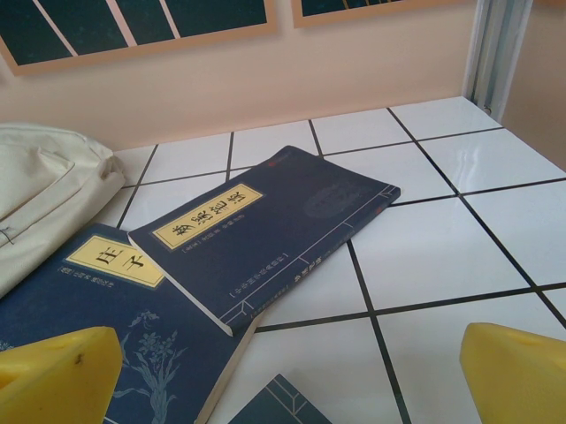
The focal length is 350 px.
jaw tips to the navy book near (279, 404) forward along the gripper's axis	4.1 cm
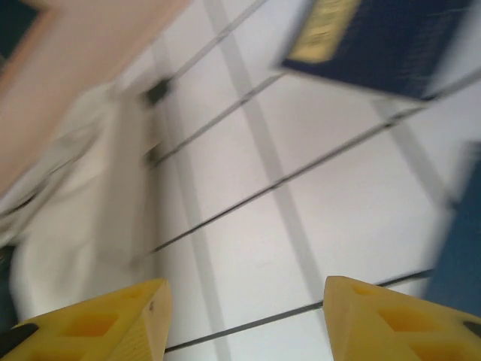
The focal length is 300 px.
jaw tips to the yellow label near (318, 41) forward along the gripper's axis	21.2 cm
